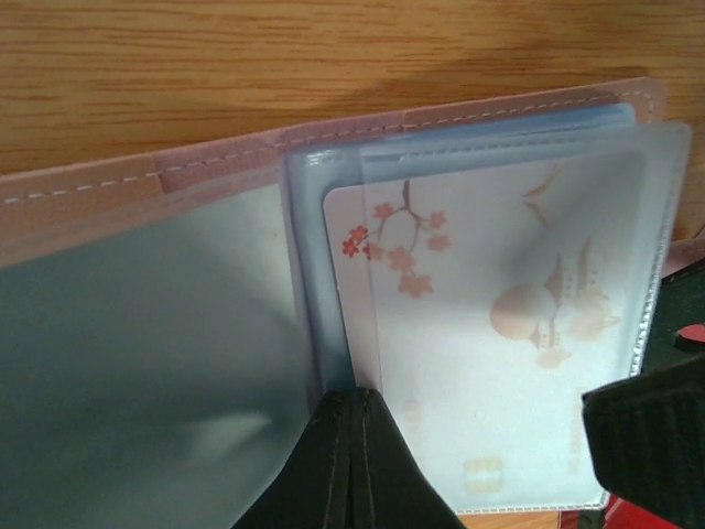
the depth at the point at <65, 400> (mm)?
78
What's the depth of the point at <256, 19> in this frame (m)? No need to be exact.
0.07
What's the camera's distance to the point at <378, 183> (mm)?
74
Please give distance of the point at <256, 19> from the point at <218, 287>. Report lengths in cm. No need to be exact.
5
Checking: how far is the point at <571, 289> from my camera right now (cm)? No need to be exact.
8
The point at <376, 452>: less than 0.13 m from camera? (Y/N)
Y
